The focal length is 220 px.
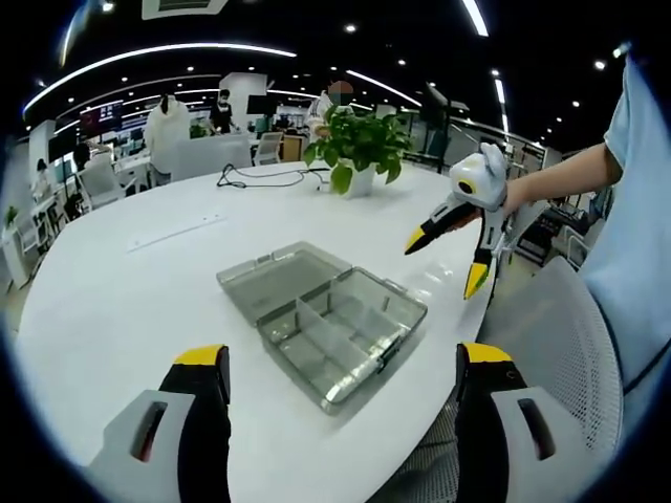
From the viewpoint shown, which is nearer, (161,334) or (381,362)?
(381,362)

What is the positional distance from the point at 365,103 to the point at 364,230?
18.178 ft

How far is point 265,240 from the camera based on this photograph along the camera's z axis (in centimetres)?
43.1

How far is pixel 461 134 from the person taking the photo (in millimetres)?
4257

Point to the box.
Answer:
(336, 321)

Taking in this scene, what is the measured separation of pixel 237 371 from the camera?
7.55 inches

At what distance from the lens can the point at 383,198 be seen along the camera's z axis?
0.769 metres

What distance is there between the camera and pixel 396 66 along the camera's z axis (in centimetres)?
335.5

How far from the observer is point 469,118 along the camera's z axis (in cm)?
410.2

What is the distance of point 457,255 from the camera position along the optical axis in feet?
1.535

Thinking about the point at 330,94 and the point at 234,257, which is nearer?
the point at 234,257

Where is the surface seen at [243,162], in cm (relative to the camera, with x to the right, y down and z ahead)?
(-54.6, -49.6, 109.3)

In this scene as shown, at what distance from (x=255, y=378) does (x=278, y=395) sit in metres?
0.031

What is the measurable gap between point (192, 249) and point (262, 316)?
0.900 ft

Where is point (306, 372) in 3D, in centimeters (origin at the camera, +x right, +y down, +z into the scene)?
(-3.6, 12.8, 20.6)

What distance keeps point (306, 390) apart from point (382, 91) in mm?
5942

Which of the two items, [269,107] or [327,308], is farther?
[269,107]

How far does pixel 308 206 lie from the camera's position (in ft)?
2.014
